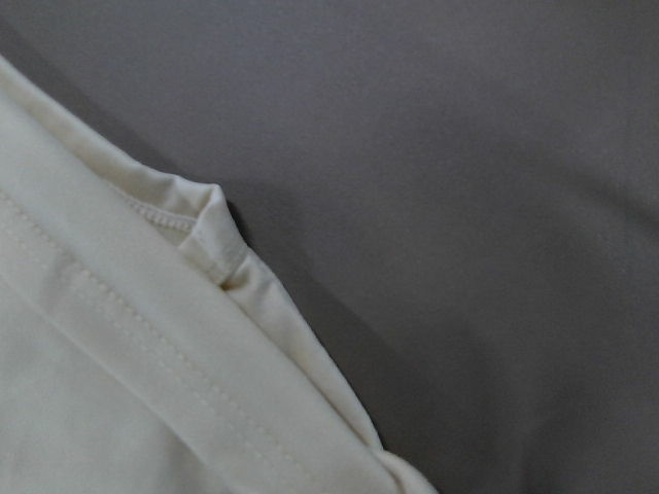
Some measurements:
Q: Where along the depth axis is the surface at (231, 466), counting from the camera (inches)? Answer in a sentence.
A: Measured from the camera, the surface at (231, 466) is 6 inches away.
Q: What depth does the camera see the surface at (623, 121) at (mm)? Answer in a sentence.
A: The surface at (623, 121) is at a depth of 131 millimetres.
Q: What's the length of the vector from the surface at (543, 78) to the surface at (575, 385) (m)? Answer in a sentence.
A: The estimated distance from the surface at (575, 385) to the surface at (543, 78) is 0.09 metres.
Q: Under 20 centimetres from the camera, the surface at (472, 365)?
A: yes
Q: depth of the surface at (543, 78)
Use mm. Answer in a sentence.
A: The camera is separated from the surface at (543, 78) by 133 millimetres.
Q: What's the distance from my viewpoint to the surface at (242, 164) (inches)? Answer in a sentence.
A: The estimated depth of the surface at (242, 164) from the camera is 6 inches.
